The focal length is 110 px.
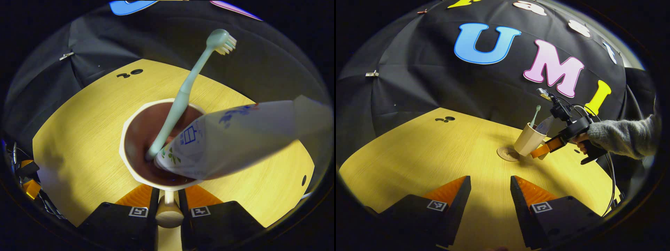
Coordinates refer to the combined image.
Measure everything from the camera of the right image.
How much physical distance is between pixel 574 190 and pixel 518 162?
0.846 ft

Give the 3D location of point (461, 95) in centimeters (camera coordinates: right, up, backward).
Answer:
(-23.5, 19.9, -59.6)

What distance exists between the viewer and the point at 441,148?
0.988 ft

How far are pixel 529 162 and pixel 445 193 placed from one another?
35.4cm

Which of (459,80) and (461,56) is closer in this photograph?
(461,56)

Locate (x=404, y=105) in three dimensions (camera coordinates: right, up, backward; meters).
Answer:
(-0.592, 0.143, -0.470)

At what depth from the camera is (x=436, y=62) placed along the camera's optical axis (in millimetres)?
432

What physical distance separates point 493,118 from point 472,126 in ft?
0.607

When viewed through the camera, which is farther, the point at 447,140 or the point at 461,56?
the point at 461,56

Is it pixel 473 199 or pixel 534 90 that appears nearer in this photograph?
pixel 473 199

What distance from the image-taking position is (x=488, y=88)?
565 mm

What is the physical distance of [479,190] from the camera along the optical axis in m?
0.210

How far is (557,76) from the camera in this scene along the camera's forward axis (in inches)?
20.15

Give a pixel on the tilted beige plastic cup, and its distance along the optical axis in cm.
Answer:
(529, 140), 34.1 cm

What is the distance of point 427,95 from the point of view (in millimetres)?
537

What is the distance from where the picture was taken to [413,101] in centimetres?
49.9

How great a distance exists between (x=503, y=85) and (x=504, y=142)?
1.066 ft

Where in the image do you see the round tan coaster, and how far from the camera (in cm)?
[508, 153], 39.9 cm

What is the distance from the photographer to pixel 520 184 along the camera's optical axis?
0.121 metres
